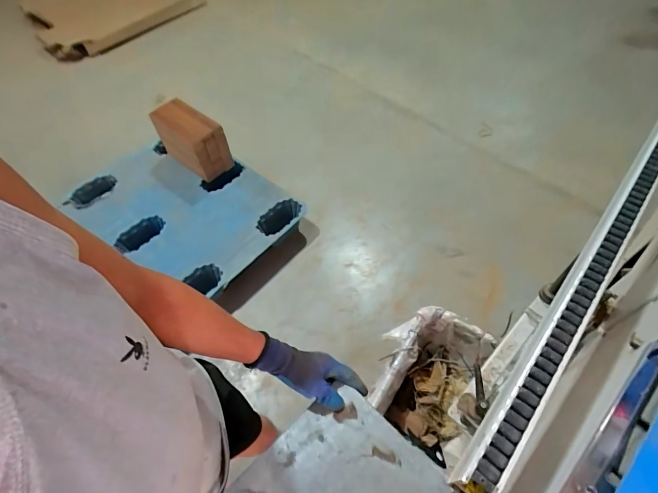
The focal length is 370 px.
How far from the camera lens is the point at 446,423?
1.184 metres

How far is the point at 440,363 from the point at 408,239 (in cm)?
67.9

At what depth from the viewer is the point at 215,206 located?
1785 mm

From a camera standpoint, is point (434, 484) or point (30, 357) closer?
point (30, 357)

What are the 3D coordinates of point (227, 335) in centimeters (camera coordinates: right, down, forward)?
(-13.8, 12.1, 50.3)

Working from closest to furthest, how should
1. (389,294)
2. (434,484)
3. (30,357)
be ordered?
(30,357) < (434,484) < (389,294)

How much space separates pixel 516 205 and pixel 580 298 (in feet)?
4.384

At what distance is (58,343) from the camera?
0.741 feet

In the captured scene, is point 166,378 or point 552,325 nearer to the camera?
point 166,378

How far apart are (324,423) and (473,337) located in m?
0.798

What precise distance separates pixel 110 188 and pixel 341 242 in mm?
1177

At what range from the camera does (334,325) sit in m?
1.537

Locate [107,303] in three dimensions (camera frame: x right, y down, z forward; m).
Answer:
(-0.172, 0.045, 0.287)

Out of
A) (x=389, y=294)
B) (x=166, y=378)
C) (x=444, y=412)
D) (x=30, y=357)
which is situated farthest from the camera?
(x=389, y=294)

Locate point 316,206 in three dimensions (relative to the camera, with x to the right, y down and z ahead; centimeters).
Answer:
(-6.2, -19.9, 183.9)

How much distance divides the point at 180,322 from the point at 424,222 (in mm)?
1501

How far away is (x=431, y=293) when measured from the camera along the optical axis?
1.594 meters

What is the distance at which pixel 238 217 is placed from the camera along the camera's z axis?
1787mm

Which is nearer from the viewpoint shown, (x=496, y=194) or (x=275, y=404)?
(x=275, y=404)

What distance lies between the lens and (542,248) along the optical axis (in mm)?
1683

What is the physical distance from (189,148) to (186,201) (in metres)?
0.266

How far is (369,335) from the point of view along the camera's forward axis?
155.0 cm

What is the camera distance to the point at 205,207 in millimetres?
1786
